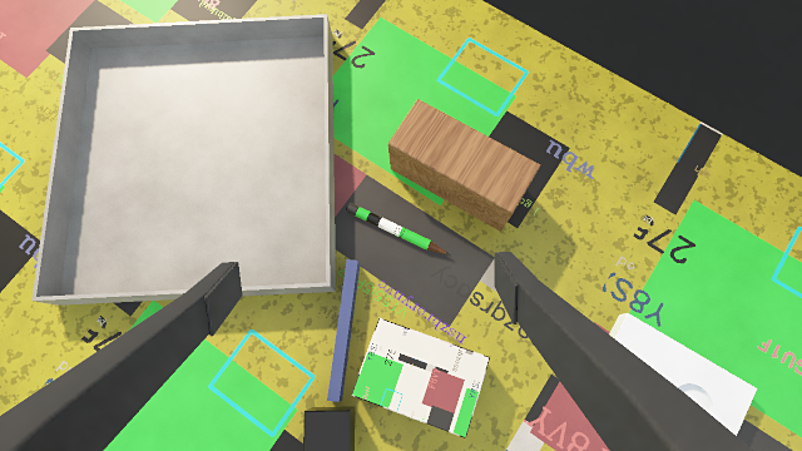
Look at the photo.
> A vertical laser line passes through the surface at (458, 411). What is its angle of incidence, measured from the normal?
0 deg.
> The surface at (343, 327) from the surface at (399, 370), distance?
5.6 cm.
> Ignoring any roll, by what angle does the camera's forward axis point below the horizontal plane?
75 deg.
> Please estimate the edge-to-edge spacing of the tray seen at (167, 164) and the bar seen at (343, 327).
0.8 cm.
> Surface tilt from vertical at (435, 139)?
90 deg.
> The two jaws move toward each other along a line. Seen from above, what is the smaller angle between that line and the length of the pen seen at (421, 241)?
28 deg.
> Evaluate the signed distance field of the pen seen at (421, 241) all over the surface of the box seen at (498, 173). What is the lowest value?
3.7 cm.
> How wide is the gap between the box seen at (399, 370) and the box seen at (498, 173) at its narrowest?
10.2 cm.
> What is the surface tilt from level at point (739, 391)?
0 deg.
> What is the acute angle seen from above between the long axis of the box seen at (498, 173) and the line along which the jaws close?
34 deg.
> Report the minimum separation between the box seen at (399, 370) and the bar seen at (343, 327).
1.0 cm.
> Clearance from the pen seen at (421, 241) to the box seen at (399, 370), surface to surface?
6.6 cm.
